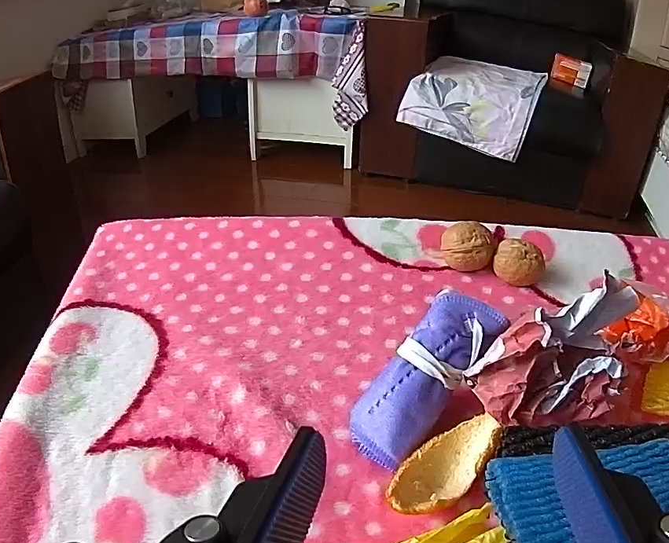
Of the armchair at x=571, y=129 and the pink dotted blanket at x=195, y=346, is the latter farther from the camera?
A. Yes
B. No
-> B. No
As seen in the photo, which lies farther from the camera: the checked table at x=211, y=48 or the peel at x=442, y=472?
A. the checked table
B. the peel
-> A. the checked table
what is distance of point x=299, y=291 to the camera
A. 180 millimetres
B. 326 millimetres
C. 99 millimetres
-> B. 326 millimetres
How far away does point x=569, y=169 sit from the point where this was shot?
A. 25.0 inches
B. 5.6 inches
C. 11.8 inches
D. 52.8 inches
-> D. 52.8 inches
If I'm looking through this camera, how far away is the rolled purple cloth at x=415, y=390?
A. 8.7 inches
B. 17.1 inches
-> A. 8.7 inches
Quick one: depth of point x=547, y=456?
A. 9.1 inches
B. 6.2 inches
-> B. 6.2 inches
